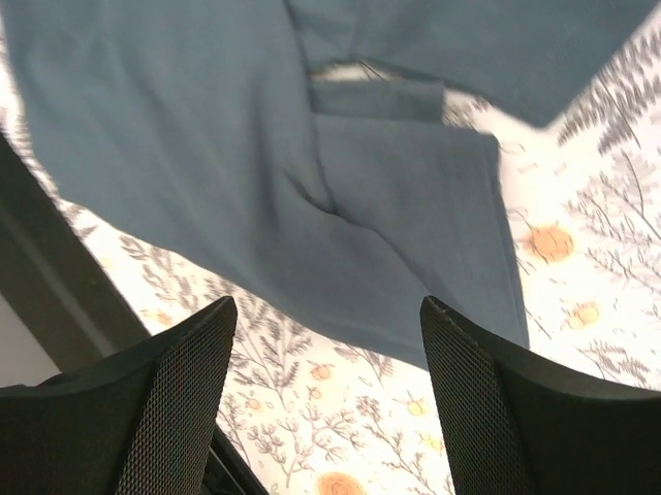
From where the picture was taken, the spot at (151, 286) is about 12.1 inches away.
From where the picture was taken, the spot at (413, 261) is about 9.4 inches away.
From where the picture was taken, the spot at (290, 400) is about 11.8 inches away.
